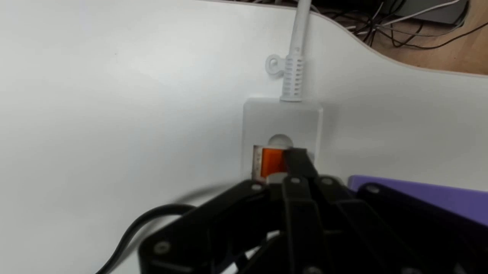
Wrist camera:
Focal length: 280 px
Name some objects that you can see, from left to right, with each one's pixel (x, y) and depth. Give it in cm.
- black cable: [168, 209], 17.7 cm
- white power strip: [271, 121], 16.9 cm
- white cable: [291, 67], 17.8 cm
- purple box: [472, 204], 20.9 cm

